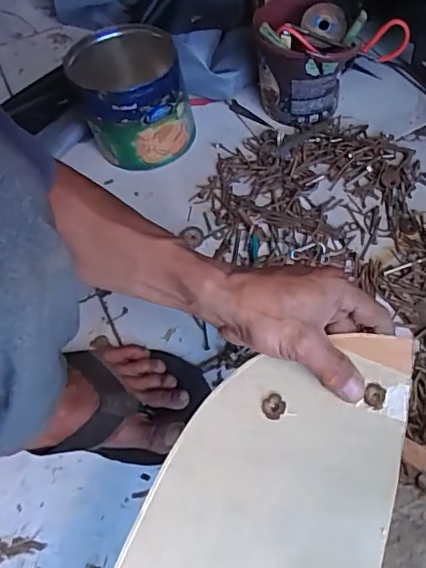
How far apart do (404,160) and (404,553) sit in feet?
1.565

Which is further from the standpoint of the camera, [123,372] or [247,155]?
[247,155]

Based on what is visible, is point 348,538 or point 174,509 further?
point 174,509

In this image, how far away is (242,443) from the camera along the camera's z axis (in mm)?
390

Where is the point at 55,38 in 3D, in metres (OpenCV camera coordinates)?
(-0.290, -0.460, 0.938)

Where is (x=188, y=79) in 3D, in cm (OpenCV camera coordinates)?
(-3.9, -33.4, 79.8)

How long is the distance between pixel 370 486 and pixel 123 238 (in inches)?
9.42

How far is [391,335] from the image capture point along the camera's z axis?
375 mm

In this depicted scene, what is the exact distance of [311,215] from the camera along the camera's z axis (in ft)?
2.226

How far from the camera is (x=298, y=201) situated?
691 mm

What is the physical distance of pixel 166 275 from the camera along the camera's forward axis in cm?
37.8

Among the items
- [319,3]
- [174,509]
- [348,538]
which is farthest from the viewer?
[319,3]

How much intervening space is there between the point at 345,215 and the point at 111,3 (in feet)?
1.873

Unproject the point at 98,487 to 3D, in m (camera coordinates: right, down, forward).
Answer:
(-0.103, 0.190, 0.583)

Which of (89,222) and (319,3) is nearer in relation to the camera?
(89,222)

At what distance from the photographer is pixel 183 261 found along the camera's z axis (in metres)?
0.377

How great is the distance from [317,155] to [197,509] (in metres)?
0.500

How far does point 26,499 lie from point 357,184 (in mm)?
518

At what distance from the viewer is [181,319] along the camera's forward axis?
64.3cm

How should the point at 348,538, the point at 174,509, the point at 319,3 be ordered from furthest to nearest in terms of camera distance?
the point at 319,3 > the point at 174,509 > the point at 348,538

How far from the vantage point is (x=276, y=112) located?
2.481 feet

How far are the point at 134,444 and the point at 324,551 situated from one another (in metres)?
0.266

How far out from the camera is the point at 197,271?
1.221 ft
